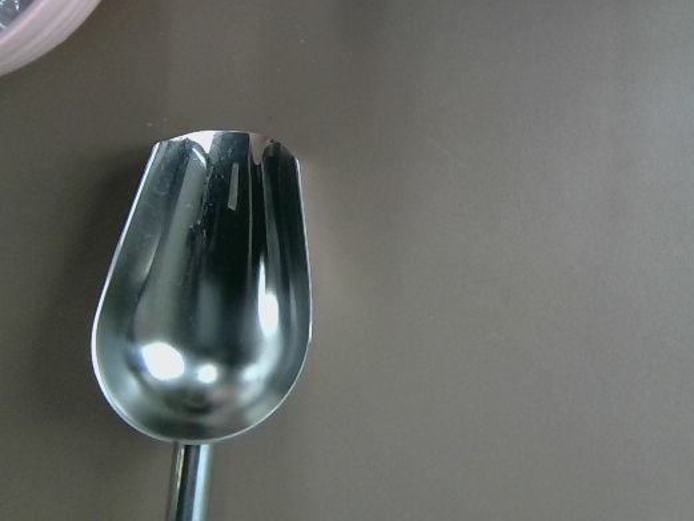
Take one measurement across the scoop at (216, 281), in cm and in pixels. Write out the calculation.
Actual size ≈ 14.8 cm
Opposite edges: (169, 441), (260, 136)
Size in the image = sqrt((260 - 169)^2 + (441 - 136)^2) = 318 px
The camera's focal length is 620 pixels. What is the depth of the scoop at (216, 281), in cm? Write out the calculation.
Depth = focal length * actual size / size in the image = 620 * 14.8 / 318 = 28.9 cm
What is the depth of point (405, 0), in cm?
32.6
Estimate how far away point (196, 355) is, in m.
0.294
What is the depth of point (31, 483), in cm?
31.3
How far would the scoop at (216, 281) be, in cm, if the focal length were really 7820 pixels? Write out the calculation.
Depth = focal length * actual size / size in the image = 7820 * 14.8 / 318 = 363.9 cm
